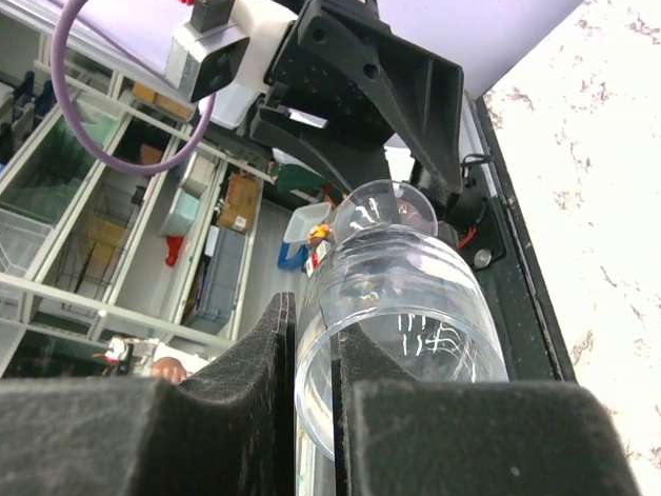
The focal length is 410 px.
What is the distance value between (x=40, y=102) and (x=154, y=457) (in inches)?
116.48

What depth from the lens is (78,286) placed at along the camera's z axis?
6.639 feet

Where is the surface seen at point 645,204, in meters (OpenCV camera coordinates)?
(0.339, -0.047, 0.437)

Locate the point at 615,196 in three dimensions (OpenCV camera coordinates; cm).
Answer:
(32.8, -6.0, 46.9)

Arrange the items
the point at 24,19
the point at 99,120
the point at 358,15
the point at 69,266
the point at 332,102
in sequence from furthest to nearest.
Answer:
1. the point at 99,120
2. the point at 69,266
3. the point at 24,19
4. the point at 332,102
5. the point at 358,15

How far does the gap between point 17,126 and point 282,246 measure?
177.5 cm

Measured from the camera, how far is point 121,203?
241.3 cm

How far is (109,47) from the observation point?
720 mm

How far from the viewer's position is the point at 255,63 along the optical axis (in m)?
0.26

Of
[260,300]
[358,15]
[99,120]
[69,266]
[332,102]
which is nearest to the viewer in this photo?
[358,15]

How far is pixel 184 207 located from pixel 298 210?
2.421ft

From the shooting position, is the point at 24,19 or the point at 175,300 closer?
the point at 24,19

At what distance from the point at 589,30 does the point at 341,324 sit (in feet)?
2.29

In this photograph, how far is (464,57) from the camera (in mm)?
749

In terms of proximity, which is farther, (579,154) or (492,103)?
(492,103)

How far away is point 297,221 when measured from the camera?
2.82 metres

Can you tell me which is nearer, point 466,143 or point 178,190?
point 466,143

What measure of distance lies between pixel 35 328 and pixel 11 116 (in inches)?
45.28

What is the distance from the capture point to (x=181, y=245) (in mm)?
2655

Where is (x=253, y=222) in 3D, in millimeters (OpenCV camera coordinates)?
(-498, -163, 2662)

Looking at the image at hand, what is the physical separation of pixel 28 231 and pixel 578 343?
7.525 feet

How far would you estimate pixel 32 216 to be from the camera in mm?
2031

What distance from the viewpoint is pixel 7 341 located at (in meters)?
2.04
